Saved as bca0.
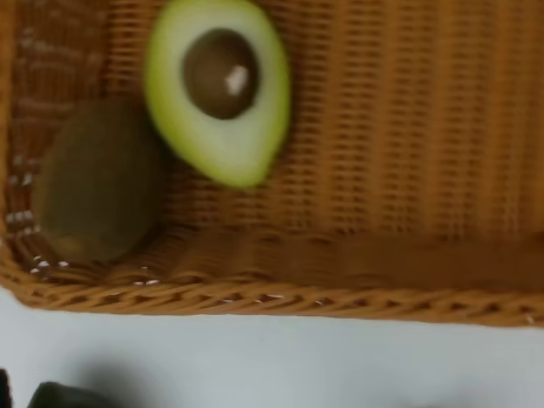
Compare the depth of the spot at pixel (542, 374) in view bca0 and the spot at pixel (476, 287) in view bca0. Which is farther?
spot at pixel (542, 374) in view bca0
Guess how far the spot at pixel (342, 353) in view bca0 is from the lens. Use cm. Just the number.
35.8
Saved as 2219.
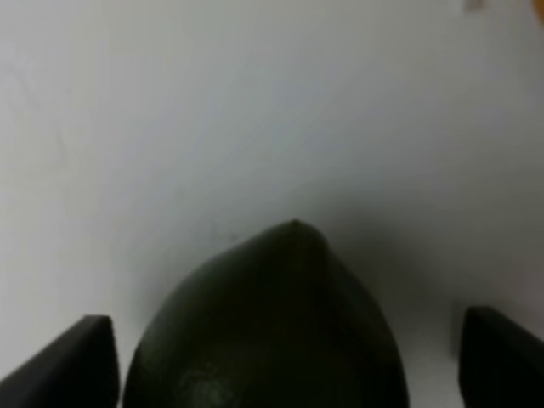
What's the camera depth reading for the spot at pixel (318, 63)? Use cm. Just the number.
12.2
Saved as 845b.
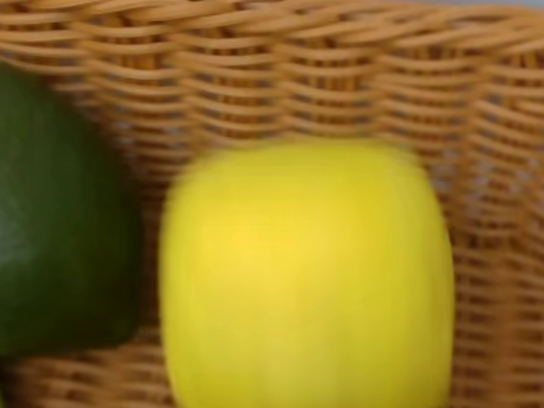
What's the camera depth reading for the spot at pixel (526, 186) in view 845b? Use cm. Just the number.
24.1
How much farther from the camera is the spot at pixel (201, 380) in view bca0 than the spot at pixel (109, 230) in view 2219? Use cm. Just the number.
22.9
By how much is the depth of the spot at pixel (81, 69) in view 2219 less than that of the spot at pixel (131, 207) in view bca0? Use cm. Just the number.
19.0
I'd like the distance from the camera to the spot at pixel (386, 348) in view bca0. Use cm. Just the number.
35.6
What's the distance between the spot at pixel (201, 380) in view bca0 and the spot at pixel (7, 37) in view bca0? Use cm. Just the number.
19.0
